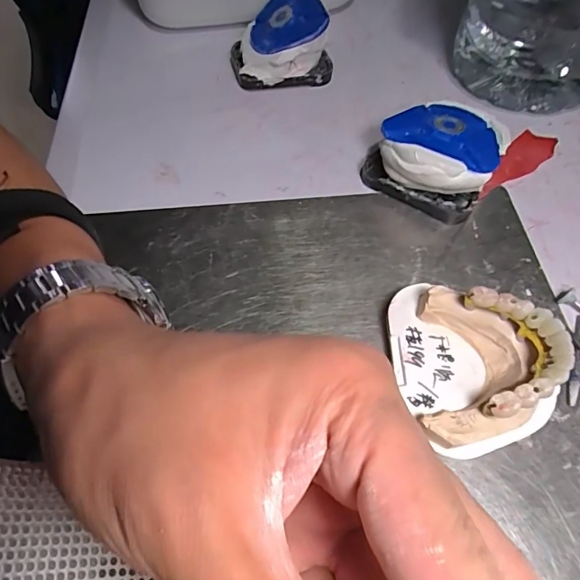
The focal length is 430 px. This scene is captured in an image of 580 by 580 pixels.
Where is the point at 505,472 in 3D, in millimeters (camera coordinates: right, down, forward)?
(89, 76, 193)

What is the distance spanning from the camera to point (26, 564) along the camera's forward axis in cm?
13.5

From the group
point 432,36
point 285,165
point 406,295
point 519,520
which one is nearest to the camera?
point 519,520

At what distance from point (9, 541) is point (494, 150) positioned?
0.936ft

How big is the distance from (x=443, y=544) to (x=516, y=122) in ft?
0.971

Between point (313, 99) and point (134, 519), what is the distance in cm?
29.9

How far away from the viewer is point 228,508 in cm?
8.2

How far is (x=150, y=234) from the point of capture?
250 millimetres

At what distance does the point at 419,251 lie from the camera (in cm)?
24.9

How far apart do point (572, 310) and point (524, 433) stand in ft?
0.256

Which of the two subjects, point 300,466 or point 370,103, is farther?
point 370,103

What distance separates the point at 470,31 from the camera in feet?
1.010

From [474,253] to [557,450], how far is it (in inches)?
4.04

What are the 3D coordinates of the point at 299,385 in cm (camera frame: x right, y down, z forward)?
(0.2, 2.0, 9.4)

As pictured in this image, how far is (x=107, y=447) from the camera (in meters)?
0.086

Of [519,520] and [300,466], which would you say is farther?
[519,520]

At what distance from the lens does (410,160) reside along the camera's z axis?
23.9 cm

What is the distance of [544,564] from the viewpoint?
0.580 feet

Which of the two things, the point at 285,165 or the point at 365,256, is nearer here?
the point at 365,256

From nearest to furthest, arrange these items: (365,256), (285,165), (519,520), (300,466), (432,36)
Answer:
(300,466) → (519,520) → (365,256) → (285,165) → (432,36)

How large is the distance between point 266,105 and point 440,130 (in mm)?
124

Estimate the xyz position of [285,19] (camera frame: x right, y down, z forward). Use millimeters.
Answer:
(-4, -186, 297)

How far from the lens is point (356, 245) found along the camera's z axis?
9.81 inches
